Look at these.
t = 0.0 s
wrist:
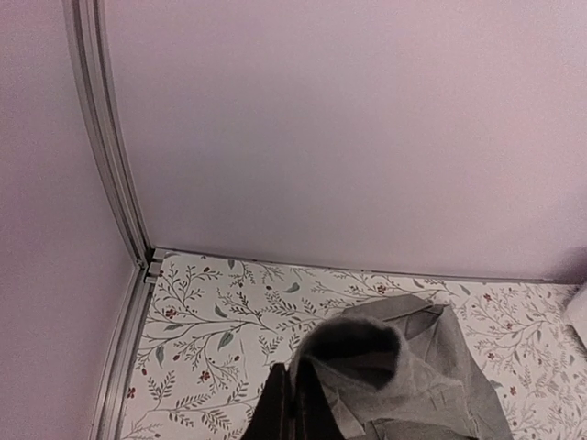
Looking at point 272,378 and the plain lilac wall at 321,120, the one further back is the plain lilac wall at 321,120.
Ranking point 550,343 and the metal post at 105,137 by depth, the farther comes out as point 550,343.
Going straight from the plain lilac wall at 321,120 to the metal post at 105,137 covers 26cm.
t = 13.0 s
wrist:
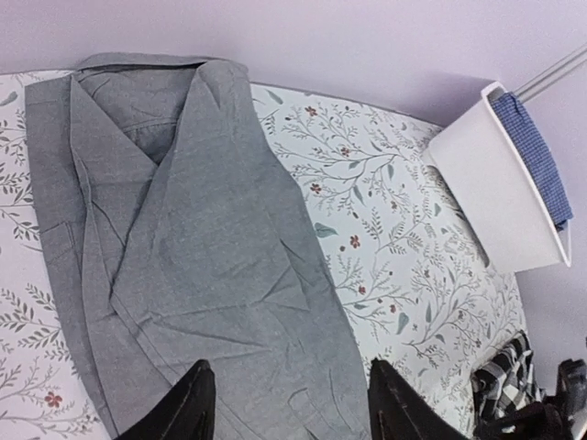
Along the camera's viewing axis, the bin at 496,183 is 43cm out.
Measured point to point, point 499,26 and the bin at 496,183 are 26cm apart.
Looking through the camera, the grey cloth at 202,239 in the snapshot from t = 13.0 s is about 27cm away.
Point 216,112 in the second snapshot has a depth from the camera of 29cm.
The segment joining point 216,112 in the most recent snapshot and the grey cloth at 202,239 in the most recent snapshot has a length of 13cm.
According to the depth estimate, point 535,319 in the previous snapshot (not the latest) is 49cm from the camera.
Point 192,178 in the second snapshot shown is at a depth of 27cm.
